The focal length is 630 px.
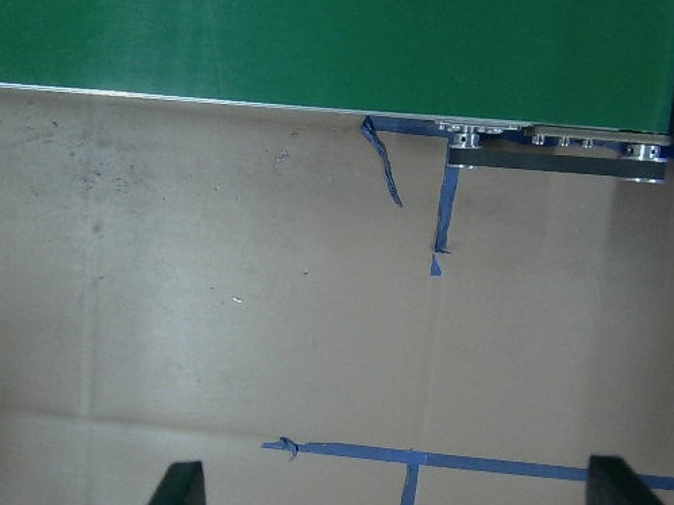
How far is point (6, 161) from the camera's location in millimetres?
447

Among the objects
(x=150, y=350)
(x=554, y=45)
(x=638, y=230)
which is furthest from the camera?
(x=150, y=350)

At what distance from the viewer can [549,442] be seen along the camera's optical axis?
1.510 ft

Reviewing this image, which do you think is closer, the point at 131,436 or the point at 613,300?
the point at 613,300

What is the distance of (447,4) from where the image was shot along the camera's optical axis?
0.351 metres

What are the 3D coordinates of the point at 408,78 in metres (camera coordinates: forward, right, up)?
(0.357, 0.041, 0.099)

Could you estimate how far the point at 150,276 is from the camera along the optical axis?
45.5cm

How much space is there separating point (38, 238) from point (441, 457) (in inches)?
13.13

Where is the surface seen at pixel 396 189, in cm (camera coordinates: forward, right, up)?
(43.8, 4.2, 4.4)

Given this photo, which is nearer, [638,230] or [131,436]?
[638,230]

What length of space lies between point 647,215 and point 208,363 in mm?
329

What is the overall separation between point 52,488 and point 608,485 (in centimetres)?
46.4

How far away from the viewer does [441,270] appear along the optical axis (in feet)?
1.461

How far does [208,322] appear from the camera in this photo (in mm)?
458

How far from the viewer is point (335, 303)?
45.2 cm

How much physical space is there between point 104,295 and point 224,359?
99 millimetres

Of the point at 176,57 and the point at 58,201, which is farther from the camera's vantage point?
the point at 58,201

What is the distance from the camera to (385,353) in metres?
0.456

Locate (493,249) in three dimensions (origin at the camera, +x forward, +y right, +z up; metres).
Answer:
(0.441, 0.110, 0.002)

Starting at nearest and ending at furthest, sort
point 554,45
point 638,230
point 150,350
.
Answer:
point 554,45
point 638,230
point 150,350

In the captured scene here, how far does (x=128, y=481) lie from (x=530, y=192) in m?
0.365

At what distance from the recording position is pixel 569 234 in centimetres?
43.7

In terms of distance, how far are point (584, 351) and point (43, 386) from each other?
39.7cm
